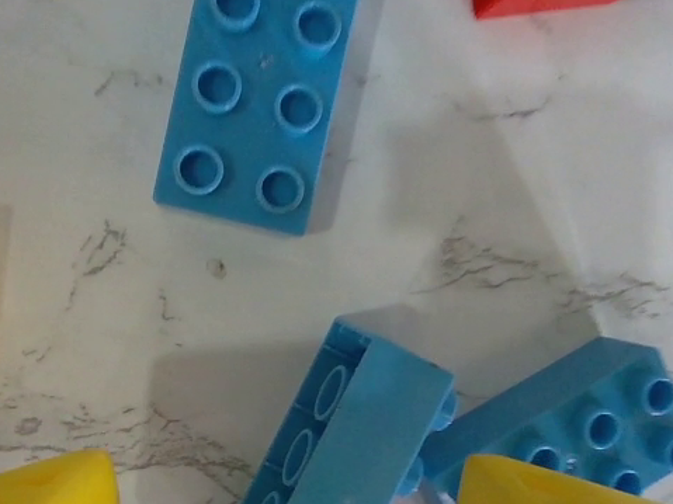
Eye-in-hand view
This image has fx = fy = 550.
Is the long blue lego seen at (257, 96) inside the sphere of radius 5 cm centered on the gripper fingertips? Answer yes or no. no
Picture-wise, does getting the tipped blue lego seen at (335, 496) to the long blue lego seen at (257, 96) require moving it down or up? up
